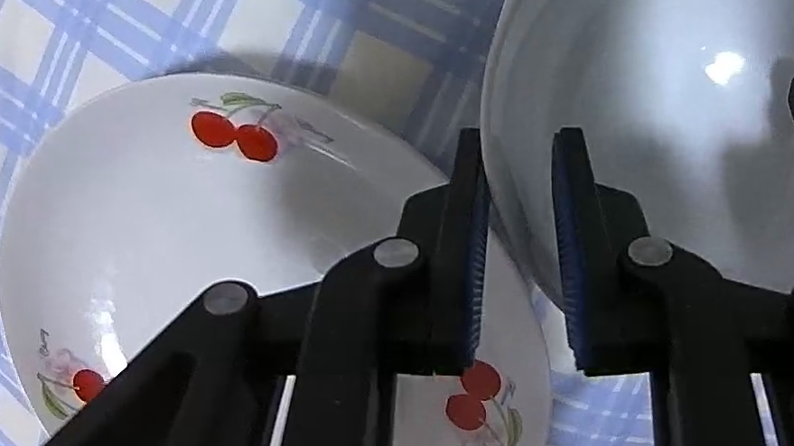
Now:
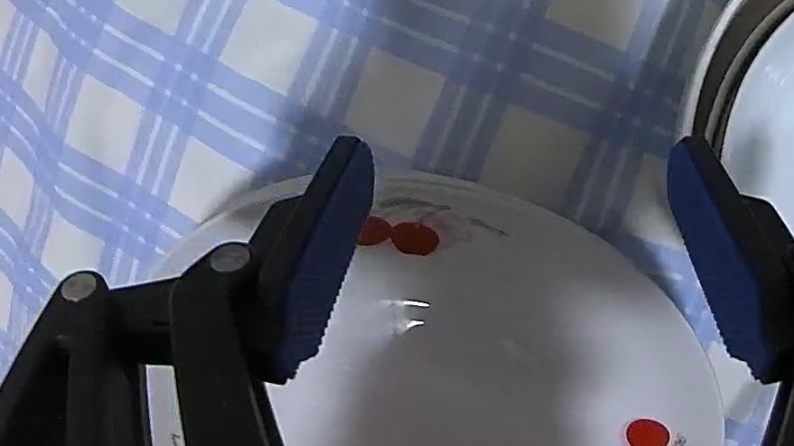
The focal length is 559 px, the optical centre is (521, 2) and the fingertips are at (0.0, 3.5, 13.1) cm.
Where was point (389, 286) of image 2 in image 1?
[231, 187]
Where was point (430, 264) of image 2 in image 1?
[269, 170]
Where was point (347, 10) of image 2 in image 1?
out of view
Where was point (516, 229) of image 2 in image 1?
[340, 139]
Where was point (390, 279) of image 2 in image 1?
[233, 181]
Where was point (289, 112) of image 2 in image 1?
[171, 31]
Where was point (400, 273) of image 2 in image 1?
[242, 176]
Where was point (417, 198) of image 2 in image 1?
[255, 97]
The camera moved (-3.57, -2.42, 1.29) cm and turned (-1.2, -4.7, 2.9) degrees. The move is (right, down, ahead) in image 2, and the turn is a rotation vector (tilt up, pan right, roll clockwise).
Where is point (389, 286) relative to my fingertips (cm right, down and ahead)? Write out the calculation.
Same point in image 1: (231, 187)
Lens distortion: noticeable, but triangulation still works here
With the camera's turn undone = (231, 187) rotated by (1.2, 4.7, -2.9) degrees = (297, 180)
Shift in y = 180 - 286 = -106 px
Pixels from centre = 180 - 2 = 178 px
Depth = (focal length * move down - pixels from centre * move ahead) / shift = (559 * (-2.42) - 178 * 1.29) / (-106) = (-1352.78 - 229.62) / (-106) = -1582.4 / (-106) = 14.9 cm
Right of the camera: about -4.0 cm
Down from the camera: about 8.6 cm
From the fingertips = (right, down, depth) - fingertips = (-4.0, 8.6, 14.9) - (0.0, 3.5, 13.1) = (-4.0, 5.1, 1.8) cm
Between the fingers? no
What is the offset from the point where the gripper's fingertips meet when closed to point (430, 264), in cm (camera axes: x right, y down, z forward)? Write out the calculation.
Same point in image 1: (269, 170)
Lens distortion: noticeable, but triangulation still works here
With the camera's turn undone = (269, 170) rotated by (1.2, 4.7, -2.9) degrees = (332, 163)
Shift in y = 163 - 264 = -101 px
Pixels from centre = 163 - 2 = 161 px
Depth = (focal length * move down - pixels from centre * move ahead) / shift = (559 * (-2.42) - 161 * 1.29) / (-101) = (-1352.78 - 207.69) / (-101) = -1560.47 / (-101) = 15.5 cm
Right of the camera: about -2.8 cm
Down from the camera: about 8.0 cm
From the fingertips = (right, down, depth) - fingertips = (-2.8, 8.0, 15.5) - (0.0, 3.5, 13.1) = (-2.8, 4.5, 2.4) cm
Between the fingers? no
